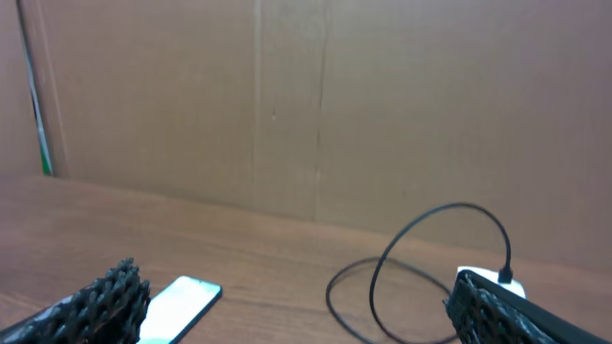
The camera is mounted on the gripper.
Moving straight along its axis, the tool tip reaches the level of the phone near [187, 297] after 9.1 in.
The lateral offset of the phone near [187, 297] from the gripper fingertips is 6.1 in left.
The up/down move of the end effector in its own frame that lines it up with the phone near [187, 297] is 10.0 in down.
